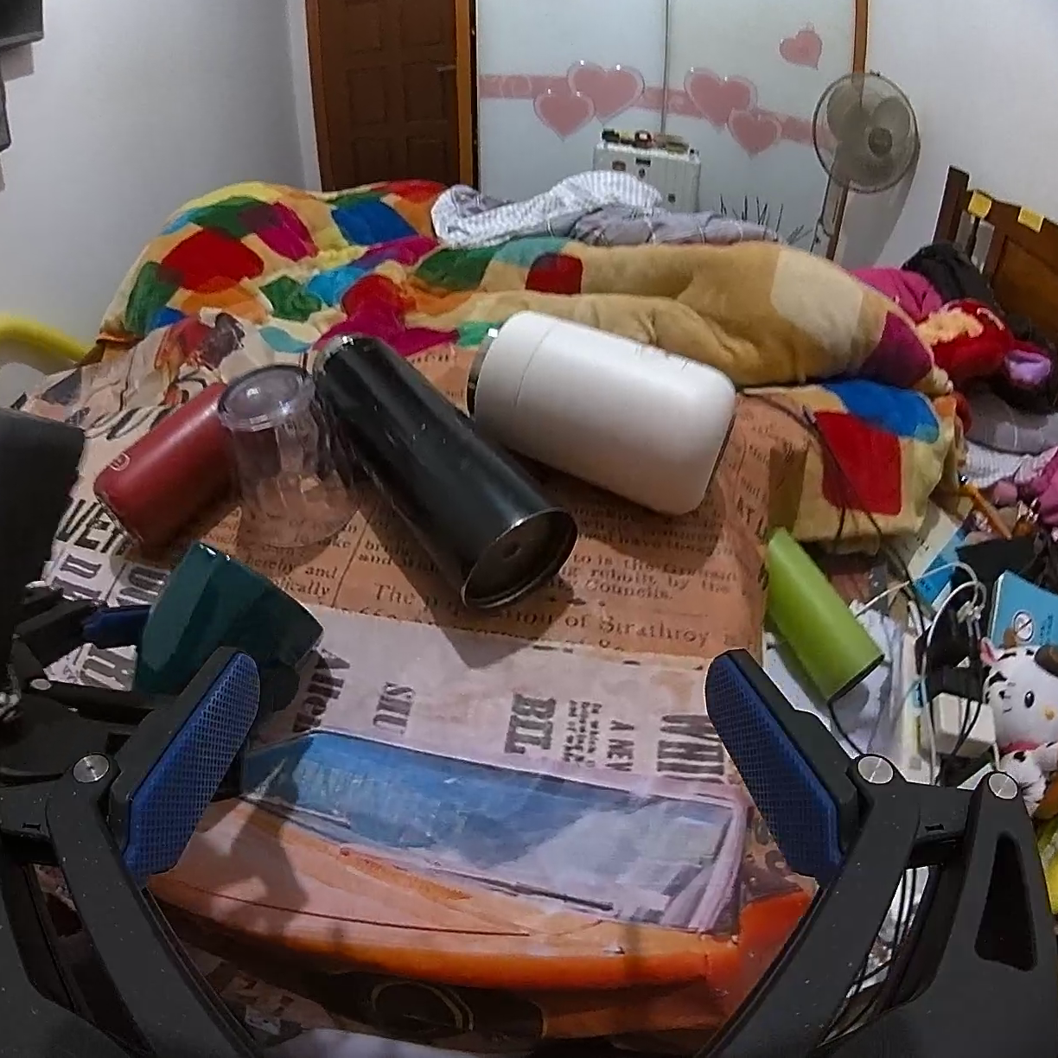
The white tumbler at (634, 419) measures 77mm across.
